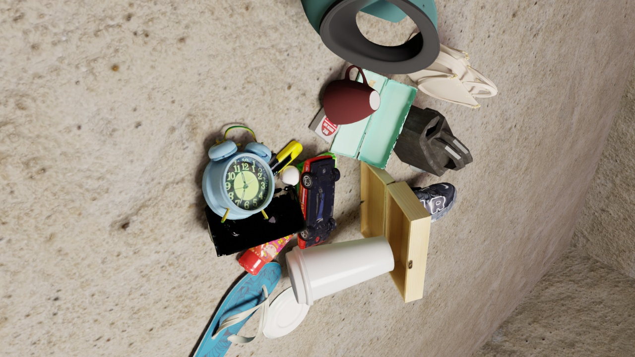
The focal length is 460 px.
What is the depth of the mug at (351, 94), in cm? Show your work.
Edges: (326, 117), (371, 86)
True size across the line of sight: about 10.3 cm
Size in pixels = sqrt((371 - 326)^2 + (117 - 86)^2) = 55 px
Distance from the camera = focal length * true size / size in pixels = 460 * 10.3 / 55 = 86.1 cm
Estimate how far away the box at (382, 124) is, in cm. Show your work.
Edges: (392, 79), (357, 159)
True size across the line of sight: about 18.4 cm
Size in pixels = sqrt((392 - 357)^2 + (159 - 79)^2) = 87 px
Distance from the camera = focal length * true size / size in pixels = 460 * 18.4 / 87 = 97.3 cm
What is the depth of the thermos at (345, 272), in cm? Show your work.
Edges: (289, 278), (392, 252)
True size across the line of sight: about 23.4 cm
Size in pixels = sqrt((392 - 289)^2 + (278 - 252)^2) = 106 px
Distance from the camera = focal length * true size / size in pixels = 460 * 23.4 / 106 = 101.5 cm
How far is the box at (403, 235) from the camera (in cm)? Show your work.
Edges: (405, 182), (405, 302)
True size across the line of sight: about 27.2 cm
Size in pixels = 302 - 182 = 120 px
Distance from the camera = focal length * true size / size in pixels = 460 * 27.2 / 120 = 104.3 cm
